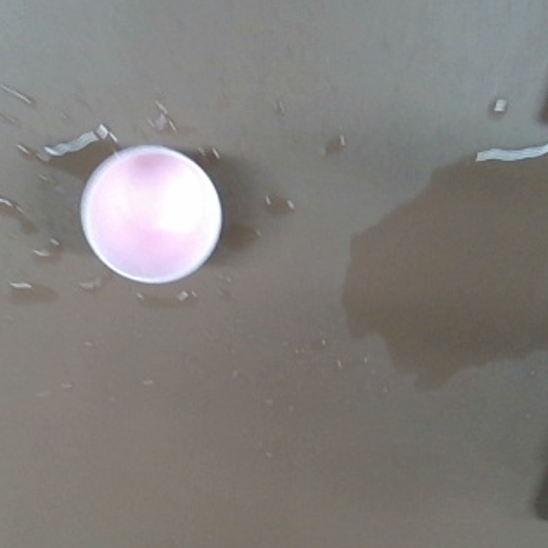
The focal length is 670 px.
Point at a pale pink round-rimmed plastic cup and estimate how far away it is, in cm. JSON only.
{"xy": [151, 206], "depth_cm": 42.8}
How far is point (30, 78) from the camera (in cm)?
42.5
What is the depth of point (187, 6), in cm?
40.8
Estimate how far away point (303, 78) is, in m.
0.425
